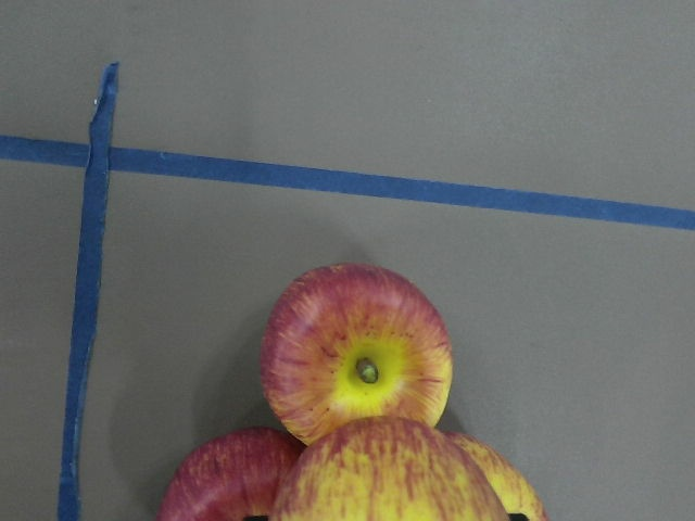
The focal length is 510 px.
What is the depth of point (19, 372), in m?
0.208
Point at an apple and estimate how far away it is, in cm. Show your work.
Location: (355, 346)
Opposite edges: (261, 363), (448, 335)
Size in the image = √((448 - 261)² + (363 - 335)²) = 189 px
Actual size ≈ 6.4 cm
Depth = focal length × actual size / size in the image = 510 × 6.4 / 189 = 17.3 cm
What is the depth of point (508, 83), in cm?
23.2
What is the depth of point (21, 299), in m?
0.208
